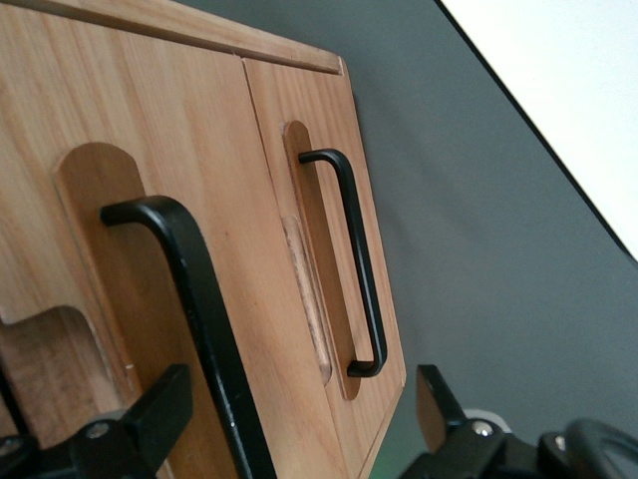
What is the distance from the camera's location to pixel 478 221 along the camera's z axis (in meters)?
0.345

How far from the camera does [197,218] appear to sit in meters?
0.173

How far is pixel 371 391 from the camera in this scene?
0.335m

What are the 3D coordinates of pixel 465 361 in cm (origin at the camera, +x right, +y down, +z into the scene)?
(14.5, 12.5, 39.3)

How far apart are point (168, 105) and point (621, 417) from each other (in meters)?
0.435

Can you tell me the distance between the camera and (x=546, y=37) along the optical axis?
0.281 m

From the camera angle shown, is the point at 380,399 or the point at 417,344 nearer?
the point at 380,399

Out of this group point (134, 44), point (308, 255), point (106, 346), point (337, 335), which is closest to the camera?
point (106, 346)

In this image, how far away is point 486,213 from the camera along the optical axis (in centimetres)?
34.0

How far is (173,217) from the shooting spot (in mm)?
122

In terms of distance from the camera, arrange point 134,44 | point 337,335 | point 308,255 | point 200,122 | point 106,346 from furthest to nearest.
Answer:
point 337,335, point 308,255, point 200,122, point 134,44, point 106,346

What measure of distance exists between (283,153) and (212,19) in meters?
0.082

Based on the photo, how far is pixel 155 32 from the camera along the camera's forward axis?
0.164 m

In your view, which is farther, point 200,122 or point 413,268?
point 413,268

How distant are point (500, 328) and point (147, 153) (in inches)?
13.50

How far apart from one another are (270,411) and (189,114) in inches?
6.17

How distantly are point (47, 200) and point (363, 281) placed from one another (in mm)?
189

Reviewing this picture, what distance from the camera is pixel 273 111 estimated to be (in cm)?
23.9

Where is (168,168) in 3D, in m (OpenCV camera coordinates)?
(-0.065, -0.030, 0.161)

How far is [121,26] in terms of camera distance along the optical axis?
149mm

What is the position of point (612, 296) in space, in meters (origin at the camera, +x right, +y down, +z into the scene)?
(0.240, 0.047, 0.315)

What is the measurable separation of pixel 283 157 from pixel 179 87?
0.085 metres

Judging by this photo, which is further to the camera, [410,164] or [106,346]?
[410,164]
